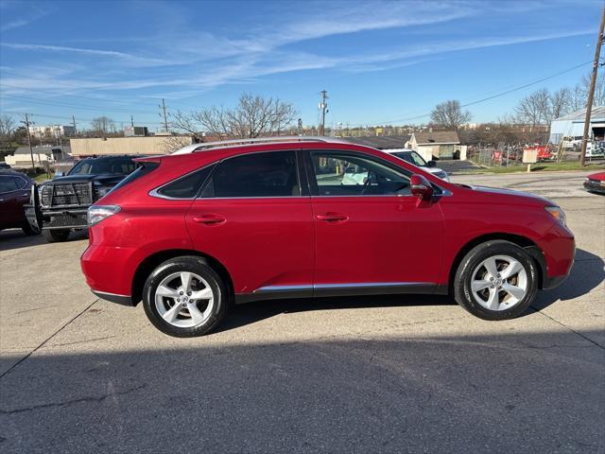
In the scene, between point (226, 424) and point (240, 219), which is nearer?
point (226, 424)

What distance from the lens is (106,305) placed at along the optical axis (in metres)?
4.90

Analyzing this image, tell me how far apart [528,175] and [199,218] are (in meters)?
26.3

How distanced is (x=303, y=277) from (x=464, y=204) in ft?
5.38

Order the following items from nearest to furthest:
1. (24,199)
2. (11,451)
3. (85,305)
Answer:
(11,451) → (85,305) → (24,199)

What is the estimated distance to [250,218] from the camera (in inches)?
148

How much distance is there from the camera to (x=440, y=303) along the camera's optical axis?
4.53 m

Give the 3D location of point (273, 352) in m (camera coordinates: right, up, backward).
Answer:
(-0.24, -1.06, -3.59)

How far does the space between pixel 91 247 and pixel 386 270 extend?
2.73 meters

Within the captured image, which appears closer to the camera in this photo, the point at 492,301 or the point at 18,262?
the point at 492,301

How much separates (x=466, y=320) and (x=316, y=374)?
68.4 inches

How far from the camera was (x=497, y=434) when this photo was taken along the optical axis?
98.7 inches

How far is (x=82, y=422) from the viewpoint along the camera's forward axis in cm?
274

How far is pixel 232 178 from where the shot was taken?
3.92 m

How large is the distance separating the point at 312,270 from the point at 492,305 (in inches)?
68.9

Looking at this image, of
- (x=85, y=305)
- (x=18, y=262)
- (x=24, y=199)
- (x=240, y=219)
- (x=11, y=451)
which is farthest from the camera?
(x=24, y=199)

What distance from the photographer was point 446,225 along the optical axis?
3.89 metres

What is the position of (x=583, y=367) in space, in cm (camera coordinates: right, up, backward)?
(213, -106, -320)

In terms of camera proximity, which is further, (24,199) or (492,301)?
(24,199)

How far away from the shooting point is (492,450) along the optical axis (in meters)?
2.38

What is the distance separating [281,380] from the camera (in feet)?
10.3

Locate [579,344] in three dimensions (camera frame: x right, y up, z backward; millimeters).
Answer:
(2336, -991, -3559)

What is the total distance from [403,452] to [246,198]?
7.80ft
